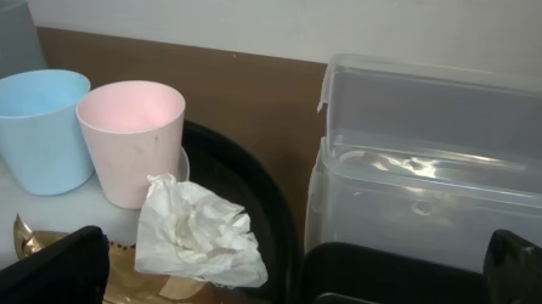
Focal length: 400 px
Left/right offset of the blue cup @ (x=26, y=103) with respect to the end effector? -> 8.6 inches left.
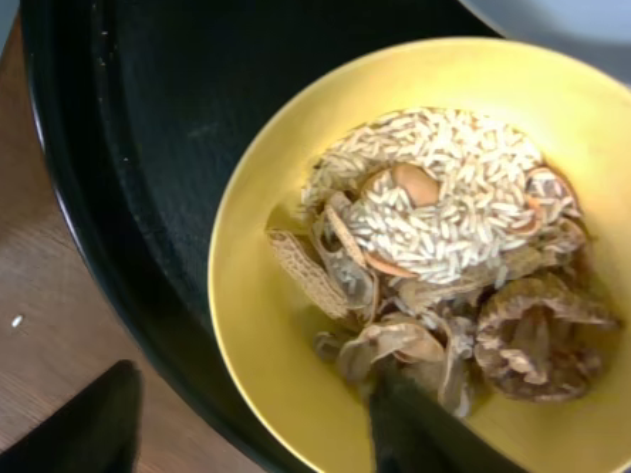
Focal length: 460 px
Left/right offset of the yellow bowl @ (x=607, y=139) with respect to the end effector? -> 3.4 inches right.
